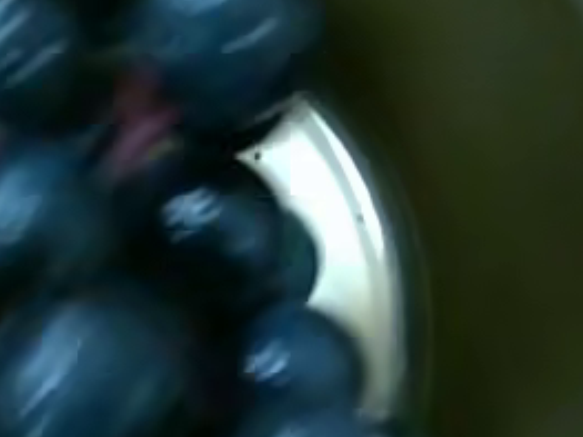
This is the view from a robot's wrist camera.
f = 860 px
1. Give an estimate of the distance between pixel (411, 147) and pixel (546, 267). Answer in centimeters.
3.2
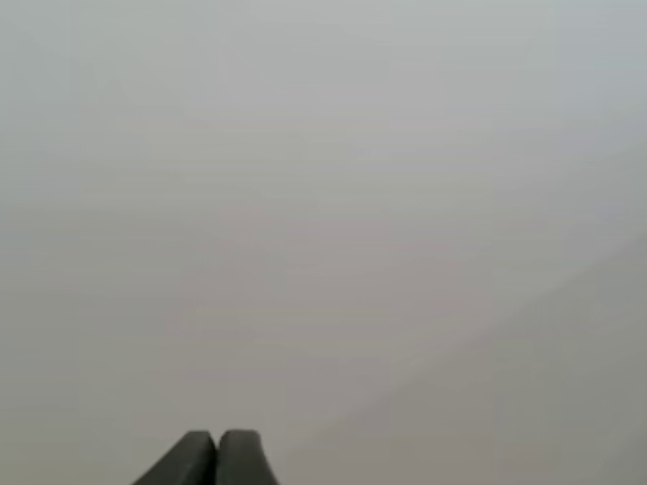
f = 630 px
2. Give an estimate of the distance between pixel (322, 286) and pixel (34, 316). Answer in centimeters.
24.2
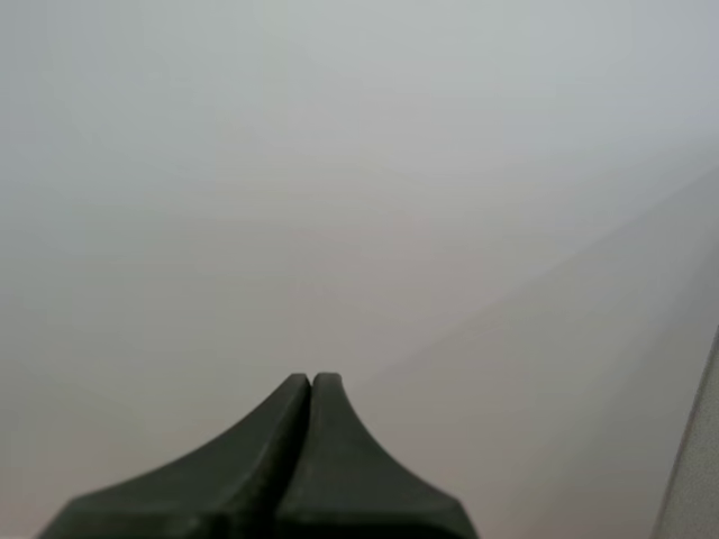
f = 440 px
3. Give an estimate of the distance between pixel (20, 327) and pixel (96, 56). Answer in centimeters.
35.0
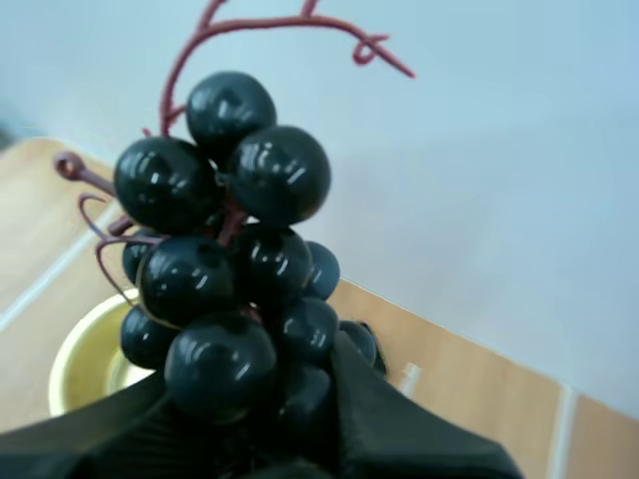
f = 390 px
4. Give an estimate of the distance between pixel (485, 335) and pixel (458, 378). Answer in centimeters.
5.7
